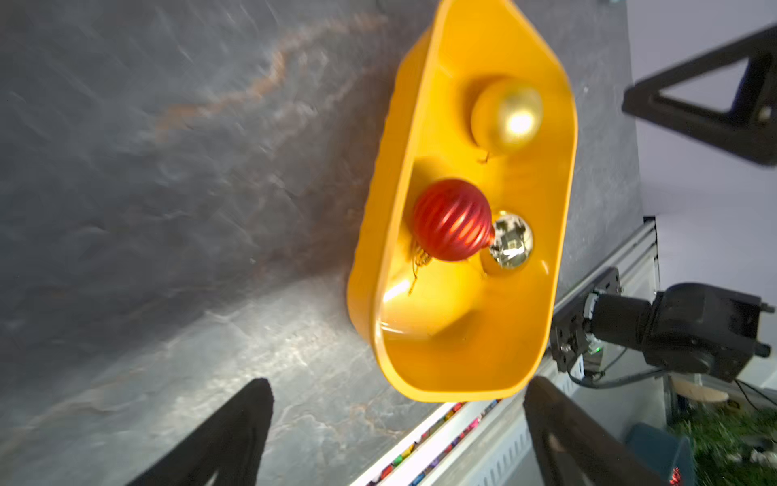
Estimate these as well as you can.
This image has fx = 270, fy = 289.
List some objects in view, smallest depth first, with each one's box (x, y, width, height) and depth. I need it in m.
1. red christmas ornament: [413, 179, 82, 82], 0.182 m
2. gold christmas ornament: [471, 79, 72, 77], 0.211 m
3. shiny silver ornament: [489, 212, 45, 57], 0.213 m
4. yellow plastic tray: [348, 0, 229, 402], 0.246 m

